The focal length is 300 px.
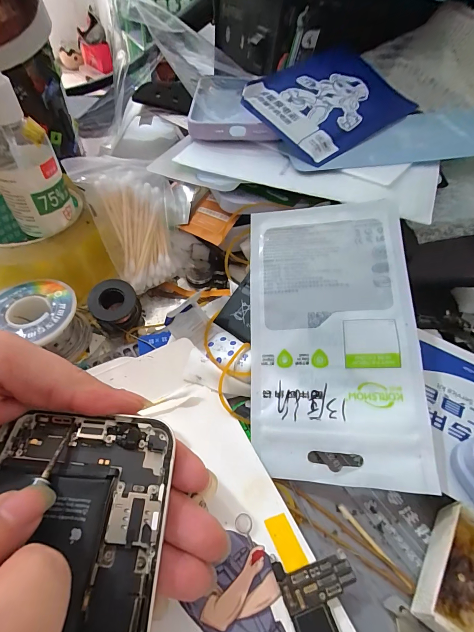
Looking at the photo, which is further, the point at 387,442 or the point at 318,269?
the point at 318,269

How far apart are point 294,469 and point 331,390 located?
43mm

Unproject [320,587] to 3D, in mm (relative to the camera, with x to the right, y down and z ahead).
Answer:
(32, 107, 113)

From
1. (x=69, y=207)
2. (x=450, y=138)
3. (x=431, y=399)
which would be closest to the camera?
(x=431, y=399)

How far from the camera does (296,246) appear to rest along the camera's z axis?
0.180 meters

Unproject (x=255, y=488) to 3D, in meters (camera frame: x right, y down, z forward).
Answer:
(0.008, 0.082, 0.137)

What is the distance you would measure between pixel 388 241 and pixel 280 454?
129 millimetres

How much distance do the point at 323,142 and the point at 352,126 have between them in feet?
0.115

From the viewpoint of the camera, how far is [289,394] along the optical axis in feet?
0.511

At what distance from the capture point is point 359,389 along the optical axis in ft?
0.493

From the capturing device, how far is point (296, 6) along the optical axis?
30.7cm

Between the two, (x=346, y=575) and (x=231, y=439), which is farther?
(x=231, y=439)

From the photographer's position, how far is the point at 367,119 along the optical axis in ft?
0.824

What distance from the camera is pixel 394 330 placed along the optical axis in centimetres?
15.5

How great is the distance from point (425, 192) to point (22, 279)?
25.7cm

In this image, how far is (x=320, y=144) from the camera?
225 millimetres

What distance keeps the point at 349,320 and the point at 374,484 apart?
0.077 metres

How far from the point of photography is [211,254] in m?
0.246

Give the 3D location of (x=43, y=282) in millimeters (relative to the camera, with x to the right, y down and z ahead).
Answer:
(-122, -20, 180)

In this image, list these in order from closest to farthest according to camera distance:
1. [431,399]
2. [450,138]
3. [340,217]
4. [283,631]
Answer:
[283,631] → [431,399] → [340,217] → [450,138]

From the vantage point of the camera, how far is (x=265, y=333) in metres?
0.169

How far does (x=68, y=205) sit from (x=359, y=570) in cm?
26.4

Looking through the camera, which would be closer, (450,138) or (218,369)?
(218,369)
